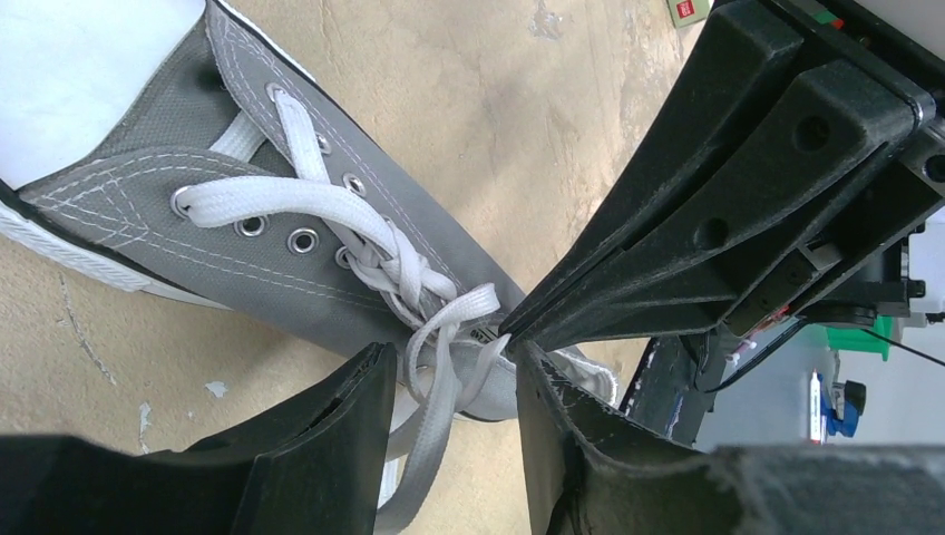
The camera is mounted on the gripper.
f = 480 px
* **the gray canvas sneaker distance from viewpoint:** 5 inches.
